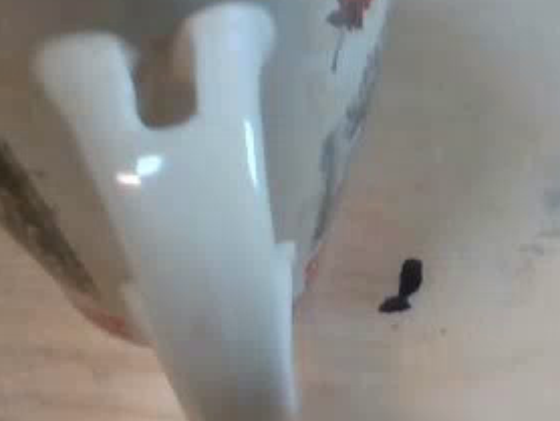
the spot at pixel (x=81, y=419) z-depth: 8.4 in.
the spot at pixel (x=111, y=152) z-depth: 5.5 in.
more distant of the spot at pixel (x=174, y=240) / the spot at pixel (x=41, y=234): The spot at pixel (x=41, y=234).
